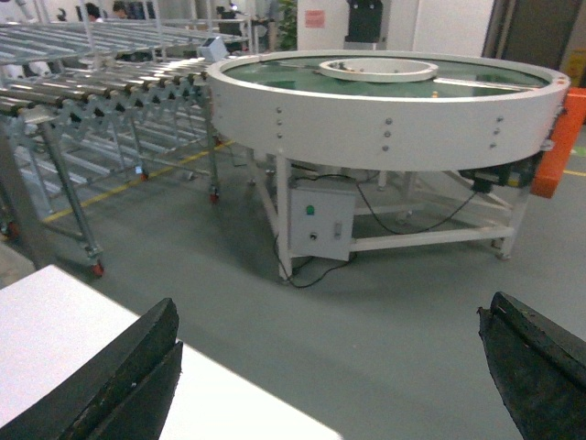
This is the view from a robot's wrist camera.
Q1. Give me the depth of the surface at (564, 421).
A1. The surface at (564, 421) has a depth from the camera of 7.3 cm.

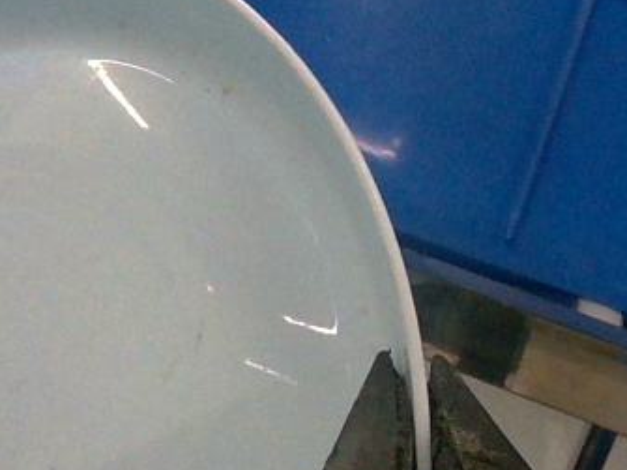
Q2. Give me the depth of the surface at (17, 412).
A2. The surface at (17, 412) has a depth from the camera of 12.9 cm.

